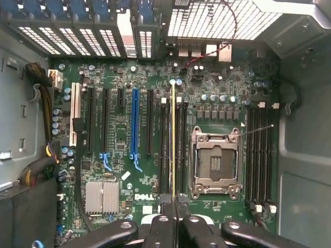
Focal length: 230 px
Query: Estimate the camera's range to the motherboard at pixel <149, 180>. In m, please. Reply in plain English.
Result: From the viewpoint of this photo, the motherboard at pixel <149, 180> is 0.322 meters away.
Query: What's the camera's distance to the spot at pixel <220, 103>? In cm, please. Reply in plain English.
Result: The spot at pixel <220, 103> lies at roughly 33.0 centimeters from the camera.
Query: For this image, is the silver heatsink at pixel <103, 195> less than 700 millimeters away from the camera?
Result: yes
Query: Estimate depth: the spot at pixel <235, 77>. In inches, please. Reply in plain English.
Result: The spot at pixel <235, 77> sits 13.1 inches from the camera.
